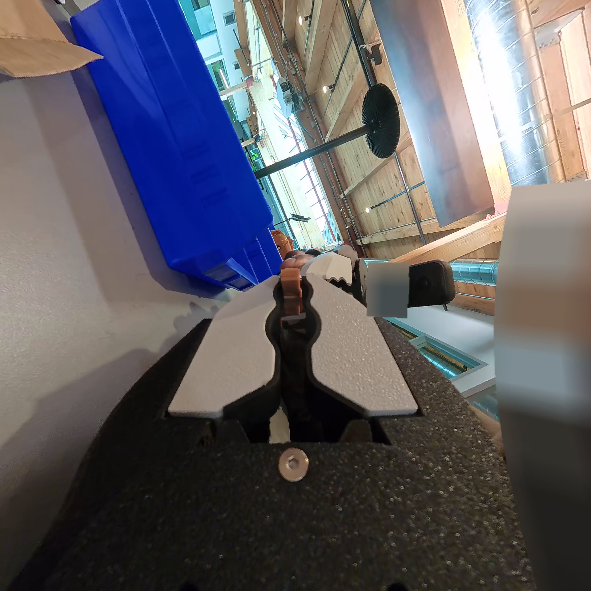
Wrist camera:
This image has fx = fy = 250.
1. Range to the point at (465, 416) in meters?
About 0.062 m from the camera.
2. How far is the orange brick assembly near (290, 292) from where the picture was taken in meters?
About 0.120 m.
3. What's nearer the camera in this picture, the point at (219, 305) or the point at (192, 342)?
The point at (192, 342).
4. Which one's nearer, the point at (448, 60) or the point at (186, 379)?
The point at (186, 379) is closer.
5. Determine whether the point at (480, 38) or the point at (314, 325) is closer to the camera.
The closer one is the point at (314, 325).
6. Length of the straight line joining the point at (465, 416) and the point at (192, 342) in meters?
approx 0.082 m
